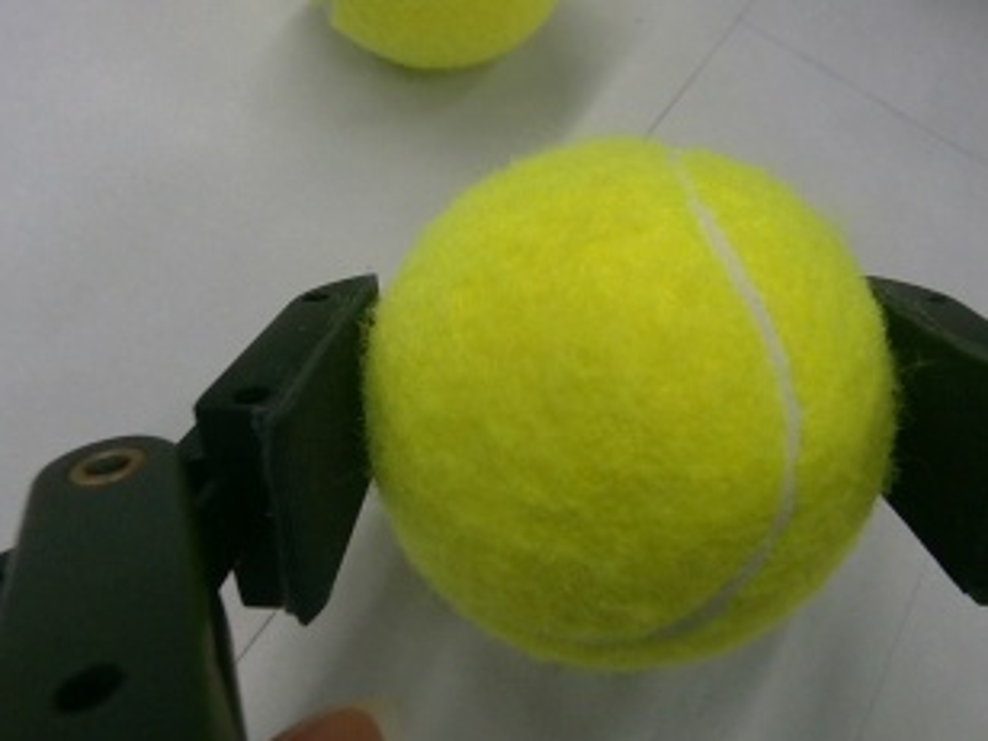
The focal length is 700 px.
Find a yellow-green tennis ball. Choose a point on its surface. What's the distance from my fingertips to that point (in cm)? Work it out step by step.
Where the fingertips would meet: at (601, 354), depth ≈ 10.8 cm
Yellow-green tennis ball: at (428, 33), depth ≈ 13.0 cm
Forward = object depth − fingertip depth = 13.0 − 10.8 = 2.2 cm
Right of the fingertips ≈ -3.1 cm
Down from the fingertips ≈ -6.1 cm
Straight-line distance = √(forward² + right² + down²) = √(2.2² + (-3.1)² + (-6.1)²) = 7.2 cm
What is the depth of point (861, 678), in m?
0.120
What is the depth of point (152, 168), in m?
0.136
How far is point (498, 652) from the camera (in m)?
0.112
